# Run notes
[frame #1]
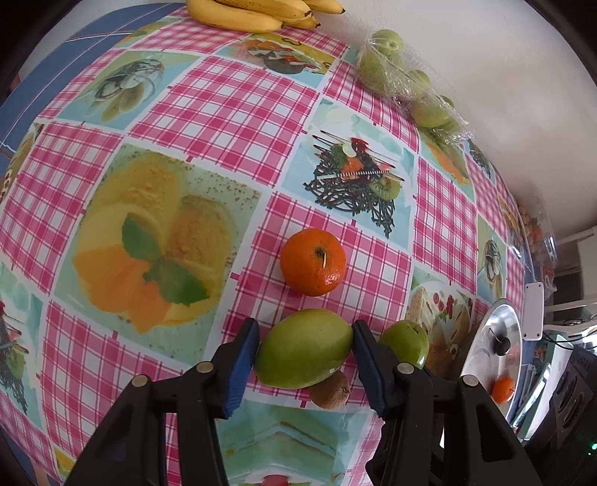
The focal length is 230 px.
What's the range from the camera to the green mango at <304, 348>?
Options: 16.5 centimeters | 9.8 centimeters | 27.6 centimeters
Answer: 9.8 centimeters
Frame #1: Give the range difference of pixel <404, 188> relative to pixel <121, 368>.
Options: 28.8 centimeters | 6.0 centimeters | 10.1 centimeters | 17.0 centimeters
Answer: 10.1 centimeters
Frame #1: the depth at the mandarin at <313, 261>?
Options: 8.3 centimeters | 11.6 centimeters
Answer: 11.6 centimeters
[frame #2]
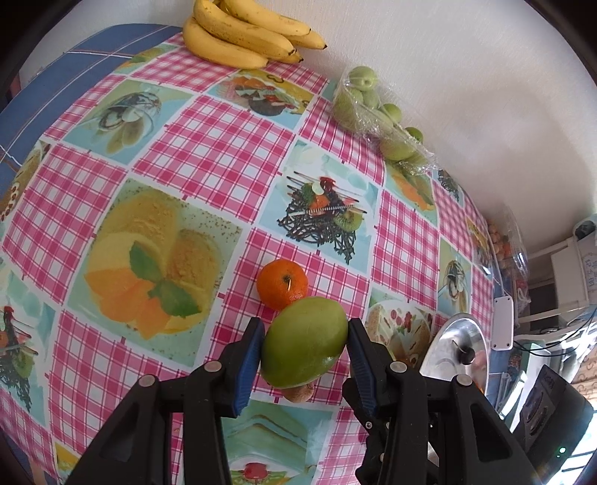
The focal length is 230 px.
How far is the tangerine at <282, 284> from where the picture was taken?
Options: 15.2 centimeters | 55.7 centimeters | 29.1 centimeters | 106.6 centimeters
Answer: 15.2 centimeters
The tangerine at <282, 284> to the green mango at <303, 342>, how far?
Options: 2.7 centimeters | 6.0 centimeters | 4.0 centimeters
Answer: 6.0 centimeters
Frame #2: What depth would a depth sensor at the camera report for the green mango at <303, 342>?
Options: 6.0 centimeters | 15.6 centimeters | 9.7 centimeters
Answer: 9.7 centimeters
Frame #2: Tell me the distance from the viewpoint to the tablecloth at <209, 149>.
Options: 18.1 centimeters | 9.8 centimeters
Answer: 18.1 centimeters
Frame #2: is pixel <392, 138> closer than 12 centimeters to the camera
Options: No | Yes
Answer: No
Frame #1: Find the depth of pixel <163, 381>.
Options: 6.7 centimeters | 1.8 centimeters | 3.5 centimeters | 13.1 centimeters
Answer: 6.7 centimeters
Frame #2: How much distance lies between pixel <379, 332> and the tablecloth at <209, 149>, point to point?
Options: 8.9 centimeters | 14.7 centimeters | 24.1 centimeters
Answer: 24.1 centimeters
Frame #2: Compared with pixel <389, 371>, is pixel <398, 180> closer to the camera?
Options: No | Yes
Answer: No
